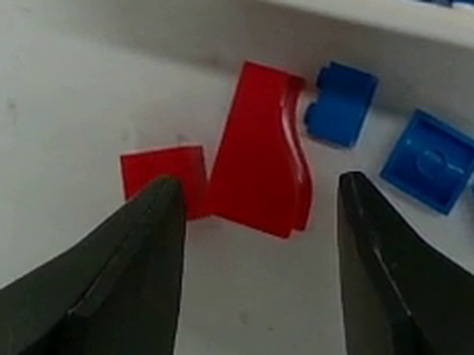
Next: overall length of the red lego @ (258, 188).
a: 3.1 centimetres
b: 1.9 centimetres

a

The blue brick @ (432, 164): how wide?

1.5 centimetres.

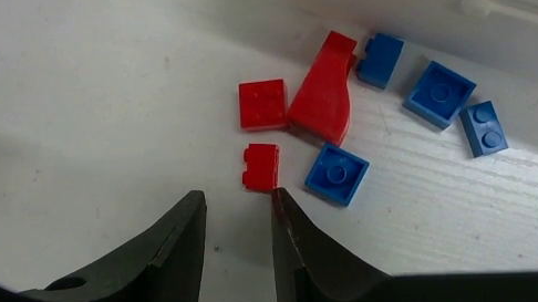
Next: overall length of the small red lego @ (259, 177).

1.6 centimetres.

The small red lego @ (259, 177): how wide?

1.0 centimetres.

